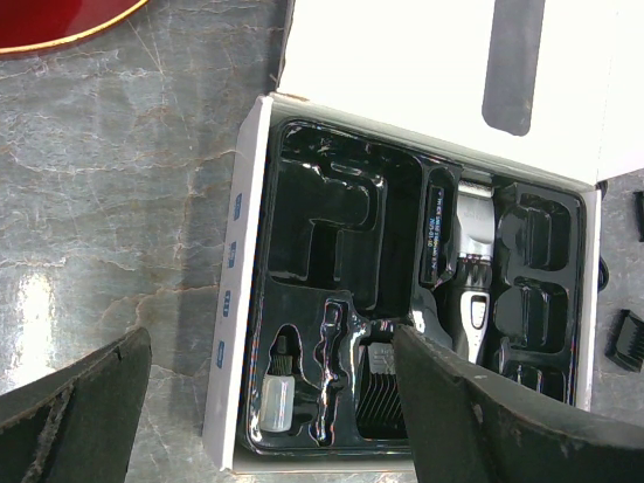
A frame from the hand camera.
Input: To keep clear of the black-and-silver clipper, which way should the gripper head, left or right, from the camera's view?
Output: Left.
Input: For a vector drawn from the small bottle at (278, 385) to the black-and-silver clipper in image coordinates, does its horizontal component point left or right?
Output: Right.
